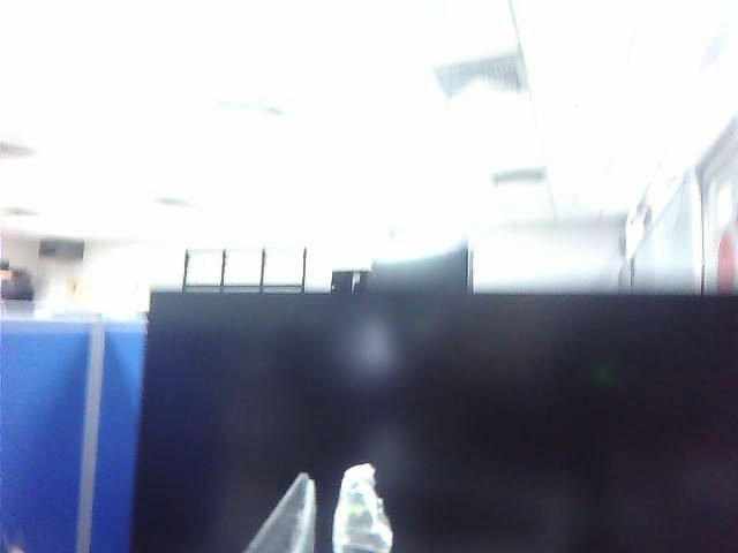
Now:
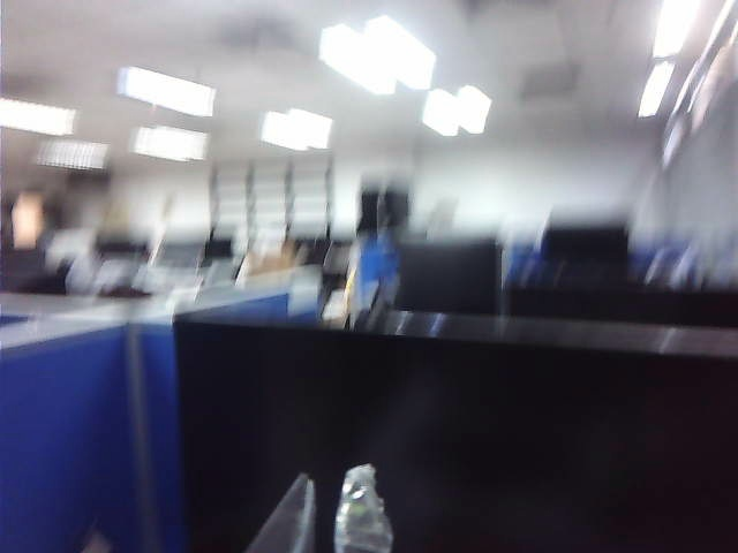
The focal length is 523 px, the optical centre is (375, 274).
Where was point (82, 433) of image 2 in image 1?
[31, 428]
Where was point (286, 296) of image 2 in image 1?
hidden
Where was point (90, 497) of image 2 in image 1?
[31, 501]
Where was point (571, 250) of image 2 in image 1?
hidden
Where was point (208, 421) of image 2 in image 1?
[171, 391]
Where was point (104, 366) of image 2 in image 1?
[64, 361]
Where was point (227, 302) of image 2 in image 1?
hidden
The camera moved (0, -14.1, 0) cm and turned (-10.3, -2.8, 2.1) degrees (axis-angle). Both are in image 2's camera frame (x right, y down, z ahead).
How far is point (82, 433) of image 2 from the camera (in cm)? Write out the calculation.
Same point in image 1: (31, 428)
Lens distortion: small
With the camera's turn undone = (31, 428) rotated by (10.3, 2.8, -2.1) degrees = (82, 338)
Disparity in y = 338 - 433 = -95 px
Pixels from centre = 338 - 274 = 64 px
Depth = (focal length · move down - pixels from centre · move ahead) / disparity = (523 · (-14.1) - 64 · 0) / (-95) = (-7374.3 - 0) / (-95) = -7374.3 / (-95) = 77.6 cm
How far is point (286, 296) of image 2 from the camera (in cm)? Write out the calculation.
Same point in image 1: hidden, so can't triangulate
Depth ≈ 124.2 cm
